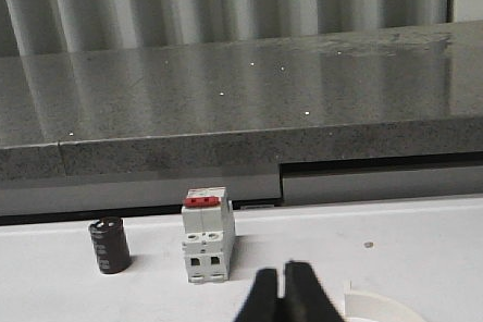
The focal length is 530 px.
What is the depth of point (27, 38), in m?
1.149
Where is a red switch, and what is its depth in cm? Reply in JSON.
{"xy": [194, 200], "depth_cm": 47.2}
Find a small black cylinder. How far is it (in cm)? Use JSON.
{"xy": [107, 233], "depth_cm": 49.4}
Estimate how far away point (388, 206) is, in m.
0.587
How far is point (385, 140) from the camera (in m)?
0.557
